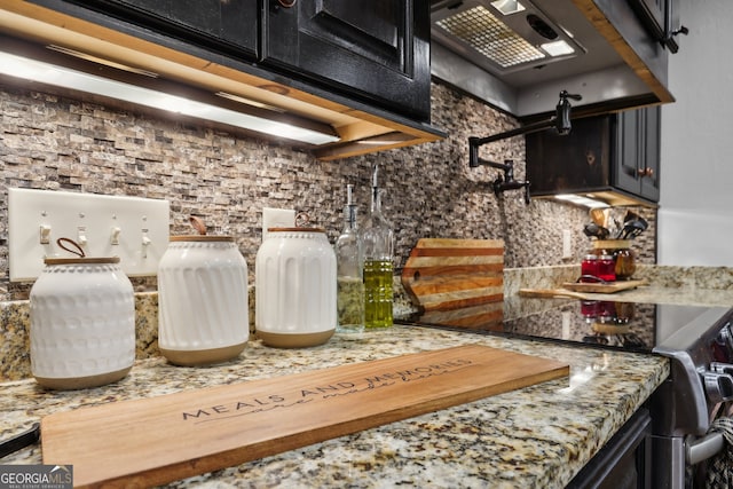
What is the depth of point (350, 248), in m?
0.993
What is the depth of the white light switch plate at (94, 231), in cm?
72.3
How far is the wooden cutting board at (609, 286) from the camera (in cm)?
200.4
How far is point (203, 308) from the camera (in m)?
0.692
